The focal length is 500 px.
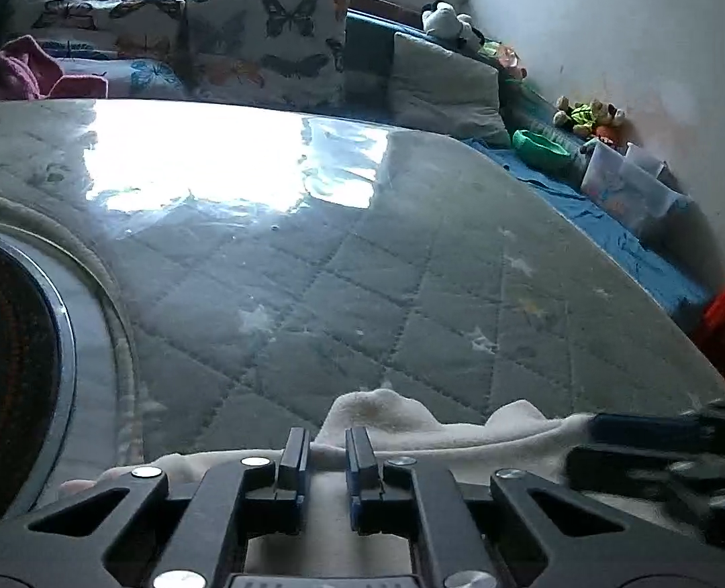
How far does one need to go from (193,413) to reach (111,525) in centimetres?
11.1

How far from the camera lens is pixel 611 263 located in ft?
1.566

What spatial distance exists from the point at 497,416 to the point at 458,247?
0.180m

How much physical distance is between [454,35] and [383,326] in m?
2.253

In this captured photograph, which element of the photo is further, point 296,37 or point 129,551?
point 296,37

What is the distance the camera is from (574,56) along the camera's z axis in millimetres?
2160

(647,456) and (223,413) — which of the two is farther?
(223,413)

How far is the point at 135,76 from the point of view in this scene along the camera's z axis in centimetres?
126.5

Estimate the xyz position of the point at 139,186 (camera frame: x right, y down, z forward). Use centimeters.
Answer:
(-14.6, -7.3, 30.1)

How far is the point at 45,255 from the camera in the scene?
0.222 metres

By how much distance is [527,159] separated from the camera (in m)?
1.969

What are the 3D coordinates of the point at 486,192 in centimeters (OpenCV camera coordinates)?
(13.0, -10.7, 50.6)

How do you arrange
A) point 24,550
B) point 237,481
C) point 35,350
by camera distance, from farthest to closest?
point 35,350
point 237,481
point 24,550

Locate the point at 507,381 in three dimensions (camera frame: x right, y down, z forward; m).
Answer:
(0.079, 0.047, 0.261)

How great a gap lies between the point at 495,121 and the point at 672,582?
7.374 ft

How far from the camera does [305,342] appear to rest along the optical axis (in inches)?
9.19

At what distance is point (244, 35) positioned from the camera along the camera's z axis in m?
1.525

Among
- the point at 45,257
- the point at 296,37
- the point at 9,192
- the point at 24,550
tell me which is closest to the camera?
the point at 24,550

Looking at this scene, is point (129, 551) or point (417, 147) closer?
point (129, 551)

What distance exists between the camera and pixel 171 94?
4.439 feet

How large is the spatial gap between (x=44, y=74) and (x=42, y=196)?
3.857 feet

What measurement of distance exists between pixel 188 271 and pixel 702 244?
6.979 feet

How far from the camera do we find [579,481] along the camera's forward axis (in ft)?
0.550
